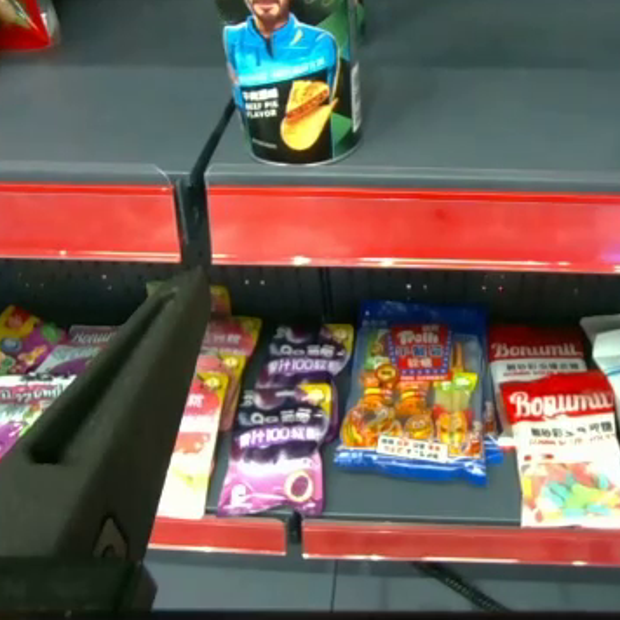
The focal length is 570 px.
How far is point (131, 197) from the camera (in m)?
0.29
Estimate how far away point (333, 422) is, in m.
0.64
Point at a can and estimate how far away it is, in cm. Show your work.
Pixel: (289, 33)
Edge pixels: (230, 80), (357, 77)
Apparent size = sqrt((357 - 230)^2 + (80 - 77)^2) = 127 px
Real size ≈ 6.1 cm
Distance from the camera = focal length * real size / apparent size = 570 * 6.1 / 127 = 27.4 cm
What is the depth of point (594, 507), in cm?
57.9
